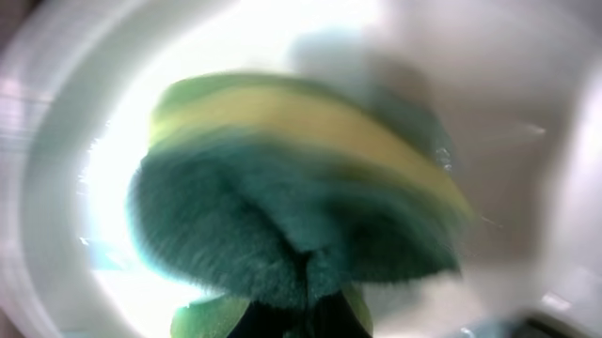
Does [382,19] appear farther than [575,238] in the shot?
No

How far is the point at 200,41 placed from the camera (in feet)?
0.220

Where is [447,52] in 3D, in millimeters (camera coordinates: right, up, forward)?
(33, 27, 70)

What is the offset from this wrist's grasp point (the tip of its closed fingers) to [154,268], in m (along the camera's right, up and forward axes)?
(-0.046, 0.002, 0.002)

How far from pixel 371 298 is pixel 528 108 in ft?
0.252

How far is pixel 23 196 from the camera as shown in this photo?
0.082m

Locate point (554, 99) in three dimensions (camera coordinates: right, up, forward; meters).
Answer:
(0.063, 0.017, 0.075)

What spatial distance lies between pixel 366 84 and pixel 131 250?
8.4 cm

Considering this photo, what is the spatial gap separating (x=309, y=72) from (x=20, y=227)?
0.093m

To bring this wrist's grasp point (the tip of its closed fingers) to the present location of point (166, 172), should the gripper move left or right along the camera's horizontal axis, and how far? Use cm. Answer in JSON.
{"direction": "left", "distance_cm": 3.5}

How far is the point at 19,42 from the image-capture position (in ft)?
0.215

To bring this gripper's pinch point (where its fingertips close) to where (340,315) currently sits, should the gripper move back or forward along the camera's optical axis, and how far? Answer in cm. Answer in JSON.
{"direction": "back", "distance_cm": 3.3}

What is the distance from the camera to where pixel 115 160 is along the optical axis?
0.080 m

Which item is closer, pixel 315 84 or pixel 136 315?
pixel 315 84

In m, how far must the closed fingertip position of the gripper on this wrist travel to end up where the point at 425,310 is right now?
0.056

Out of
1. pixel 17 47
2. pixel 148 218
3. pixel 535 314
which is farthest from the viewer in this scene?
pixel 535 314

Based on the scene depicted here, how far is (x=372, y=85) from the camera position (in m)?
0.073

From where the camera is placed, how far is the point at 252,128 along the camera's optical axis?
0.241 feet

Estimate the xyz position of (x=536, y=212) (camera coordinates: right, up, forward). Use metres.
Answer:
(0.072, -0.013, 0.093)

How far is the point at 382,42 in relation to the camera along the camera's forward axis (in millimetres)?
68

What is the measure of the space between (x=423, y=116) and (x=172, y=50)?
0.203 feet

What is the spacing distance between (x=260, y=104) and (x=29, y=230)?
3.06 inches

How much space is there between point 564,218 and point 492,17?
6.9cm

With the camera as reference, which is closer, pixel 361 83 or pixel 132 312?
pixel 361 83

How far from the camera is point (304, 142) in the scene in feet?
0.245

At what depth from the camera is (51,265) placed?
9.4 centimetres

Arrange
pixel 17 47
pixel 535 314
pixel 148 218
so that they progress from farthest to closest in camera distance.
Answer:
pixel 535 314 → pixel 148 218 → pixel 17 47
